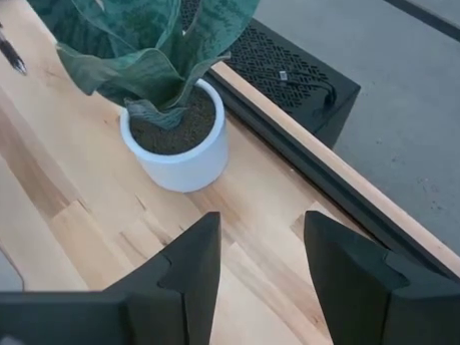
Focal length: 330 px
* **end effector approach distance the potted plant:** 17.5 cm.
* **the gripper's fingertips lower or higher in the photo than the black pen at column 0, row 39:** Lower.
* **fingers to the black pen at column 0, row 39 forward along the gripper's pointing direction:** 25.4 cm.
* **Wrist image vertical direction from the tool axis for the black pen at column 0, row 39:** Up.
